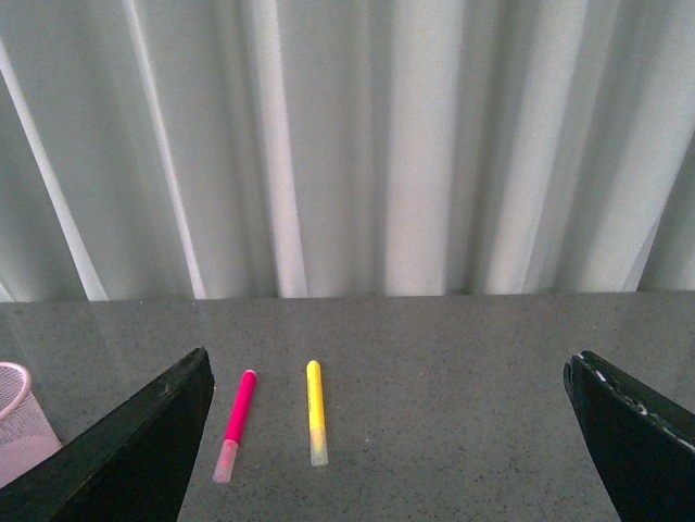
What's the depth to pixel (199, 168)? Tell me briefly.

Depth: 556 millimeters.

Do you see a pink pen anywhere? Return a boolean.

true

